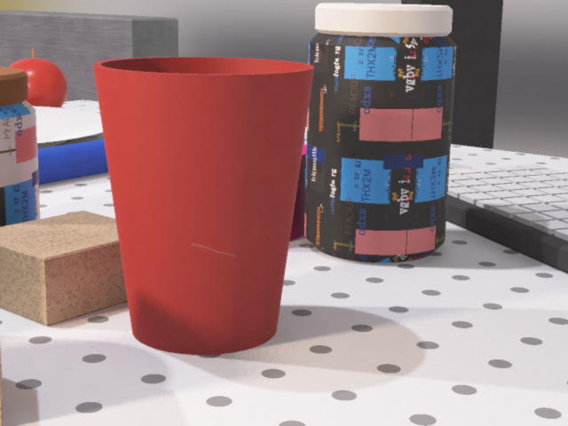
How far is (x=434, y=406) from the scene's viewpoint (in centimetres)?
33.0

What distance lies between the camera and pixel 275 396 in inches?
13.25

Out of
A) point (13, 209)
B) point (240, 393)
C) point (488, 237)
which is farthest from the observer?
point (488, 237)

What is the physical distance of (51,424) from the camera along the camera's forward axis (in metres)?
0.312

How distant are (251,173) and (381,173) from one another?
146 mm

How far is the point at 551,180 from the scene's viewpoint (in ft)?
2.118

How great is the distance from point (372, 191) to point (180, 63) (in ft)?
0.421

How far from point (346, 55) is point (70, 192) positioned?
0.262 m

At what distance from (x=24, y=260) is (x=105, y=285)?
37 millimetres

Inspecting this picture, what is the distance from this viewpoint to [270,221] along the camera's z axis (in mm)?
366

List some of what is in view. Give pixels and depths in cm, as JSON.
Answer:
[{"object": "box", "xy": [60, 267], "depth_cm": 40.0}, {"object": "cup", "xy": [203, 193], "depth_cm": 35.0}]

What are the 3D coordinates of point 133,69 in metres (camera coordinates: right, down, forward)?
(-0.063, -0.060, 0.401)

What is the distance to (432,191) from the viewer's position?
1.636ft

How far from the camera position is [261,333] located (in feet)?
1.254

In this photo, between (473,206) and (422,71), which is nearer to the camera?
(422,71)

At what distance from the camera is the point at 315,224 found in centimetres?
51.2

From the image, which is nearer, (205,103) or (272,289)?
(205,103)

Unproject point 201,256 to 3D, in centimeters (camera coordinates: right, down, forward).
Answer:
(-3.1, 1.6, 35.9)
